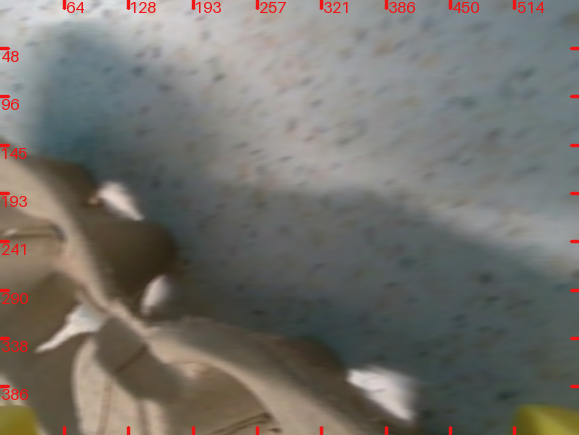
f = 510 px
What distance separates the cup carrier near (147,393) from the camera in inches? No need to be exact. The range from the camera to the cup carrier near (147,393) is 5 inches.
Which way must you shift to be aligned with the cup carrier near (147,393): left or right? Horizontally, the cup carrier near (147,393) is offset from the gripper to the left.
